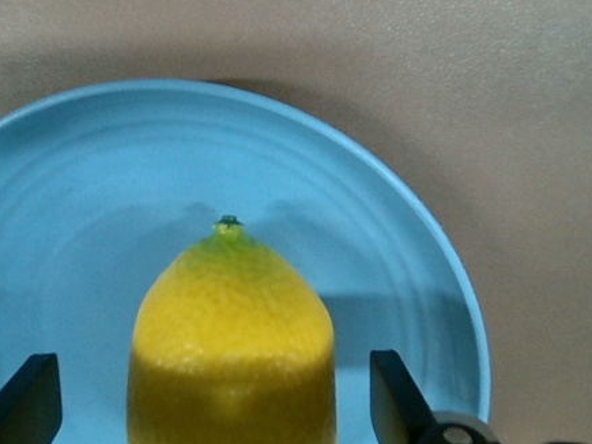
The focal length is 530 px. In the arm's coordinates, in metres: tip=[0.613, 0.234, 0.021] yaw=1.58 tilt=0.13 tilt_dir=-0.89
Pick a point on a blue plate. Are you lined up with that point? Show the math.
Blue plate: pixel (27, 249)
Spot straight below the gripper: (215, 358)
Error right in the image ≈ -0.069 m
Error up in the image ≈ 0.027 m
Image right, in the arm's axes = (cos(yaw), sin(yaw)) = (cos(1.58), sin(1.58)) = (-0.009, 1.000)
Image up, in the arm's axes = (-sin(yaw), cos(yaw)) = (-1.000, -0.009)
Move = error right × image right + error up × image up = -0.069 × (-0.009, 1.000) + 0.027 × (-1.000, -0.009) = (-0.026, -0.069) m
Target = tip + move = (0.613, 0.234) + (-0.026, -0.069) = (0.587, 0.165) m
Distance to move = √((-0.026)² + (-0.069)²) = 0.074 m
Lined up (within 0.02 m)? 0.074 ≥ 0.02, so no
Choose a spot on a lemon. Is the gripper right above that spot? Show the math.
Lemon: pixel (230, 388)
Spot straight below the gripper: (215, 358)
Error right in the image ≈ 0.009 m
Error up in the image ≈ 0.013 m (measured parallel to the ground, though from here the point appears below the landing spot)
Image right, in the arm's axes = (cos(yaw), sin(yaw)) = (cos(1.58), sin(1.58)) = (-0.009, 1.000)
Image up, in the arm's axes = (-sin(yaw), cos(yaw)) = (-1.000, -0.009)
Move = error right × image right + error up × image up = 0.009 × (-0.009, 1.000) + 0.013 × (-1.000, -0.009) = (-0.013, 0.009) m
Target = tip + move = (0.613, 0.234) + (-0.013, 0.009) = (0.600, 0.243) m
Distance to move = √((-0.013)² + 0.009²) = 0.016 m
Lined up (within 0.02 m)? 0.016 < 0.02, so yes
